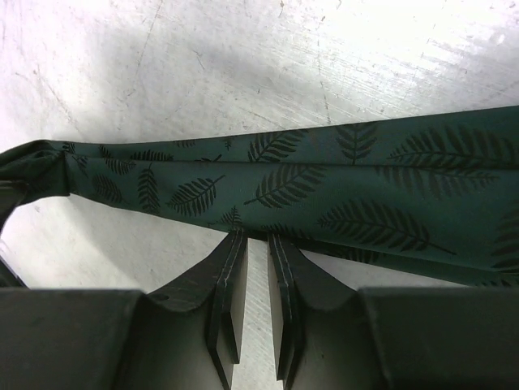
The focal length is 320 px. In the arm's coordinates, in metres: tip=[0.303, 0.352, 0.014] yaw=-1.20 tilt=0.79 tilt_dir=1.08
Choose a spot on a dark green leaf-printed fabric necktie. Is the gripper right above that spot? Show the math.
Dark green leaf-printed fabric necktie: pixel (415, 195)
Where the gripper would land: (253, 232)
Error right in the image ~ 0.066 m
Error up in the image ~ 0.031 m
Image right, in the arm's axes = (cos(yaw), sin(yaw)) = (cos(-1.20), sin(-1.20)) = (0.362, -0.932)
Image up, in the arm's axes = (-sin(yaw), cos(yaw)) = (0.932, 0.362)
Move = error right * image right + error up * image up = 0.066 * (0.362, -0.932) + 0.031 * (0.932, 0.362) = (0.053, -0.050) m
Target = tip + move = (0.303, 0.352) + (0.053, -0.050) = (0.356, 0.302) m
Length of the move = sqrt(0.053**2 + (-0.050)**2) = 0.073 m
Lined up (within 0.02 m)? 0.073 >= 0.02, so no
